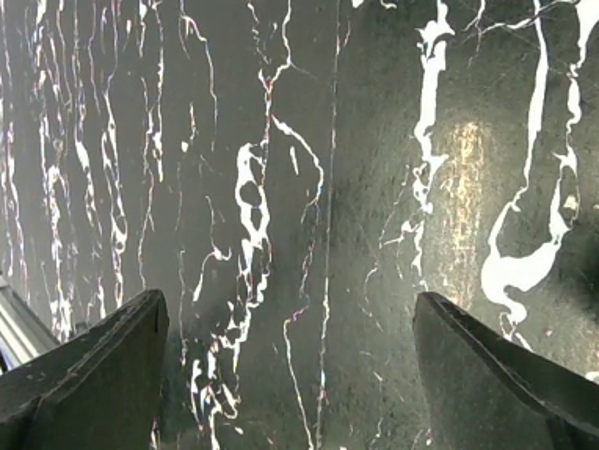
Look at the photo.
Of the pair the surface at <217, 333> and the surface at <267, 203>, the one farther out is the surface at <217, 333>.
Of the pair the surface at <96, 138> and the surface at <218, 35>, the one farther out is the surface at <96, 138>.
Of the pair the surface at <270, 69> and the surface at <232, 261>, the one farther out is the surface at <232, 261>.
